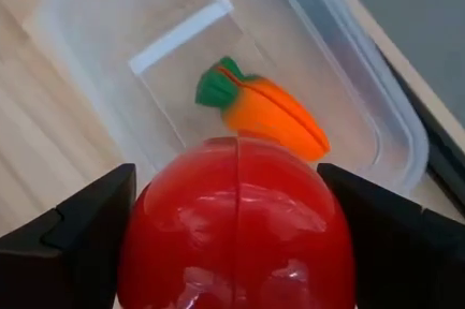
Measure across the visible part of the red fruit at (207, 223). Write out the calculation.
Physical span ≈ 4.9 cm
Opposite edges: (129, 223), (346, 223)
Apparent span = 346 − 129 = 217 px
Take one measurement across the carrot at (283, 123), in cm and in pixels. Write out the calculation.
Physical span ≈ 9.4 cm
Opposite edges: (201, 77), (329, 148)
Apparent span = √((329 − 201)² + (148 − 77)²) = 146 px
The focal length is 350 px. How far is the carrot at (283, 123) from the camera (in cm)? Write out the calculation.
Depth = focal length × physical span / apparent span = 350 × 9.4 / 146 = 22.5 cm
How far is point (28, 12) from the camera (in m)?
0.25
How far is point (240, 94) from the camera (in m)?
0.21
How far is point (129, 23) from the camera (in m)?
0.25
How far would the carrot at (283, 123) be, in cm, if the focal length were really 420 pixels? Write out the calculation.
Depth = focal length × physical span / apparent span = 420 × 9.4 / 146 = 27.0 cm
